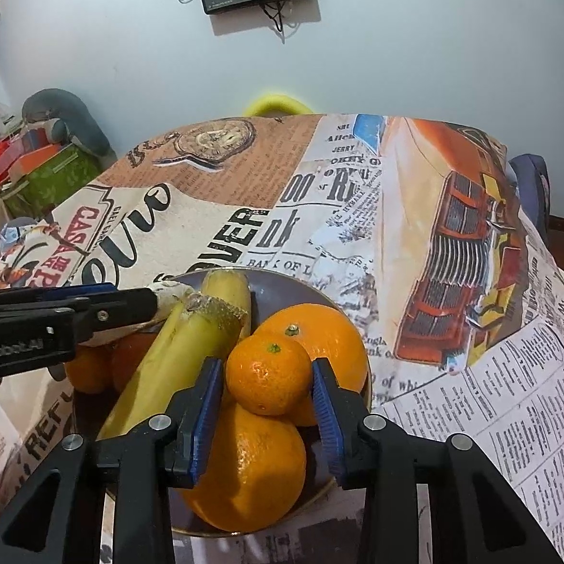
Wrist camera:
Wider than 0.01 m? I mean the small mandarin at <268, 375>. Write 1 for yes and 0 for no.
1
